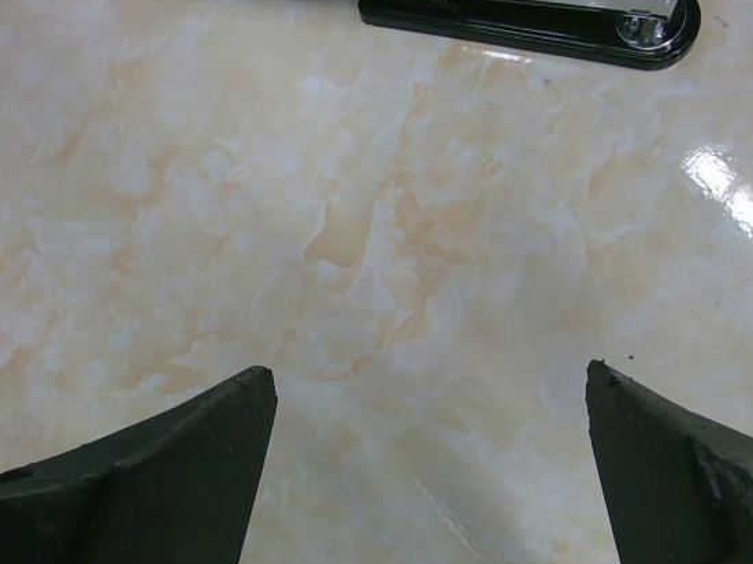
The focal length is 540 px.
Measured at the fingertips, my distance to the stapler at pixel column 640, row 25 is 18.3 centimeters.
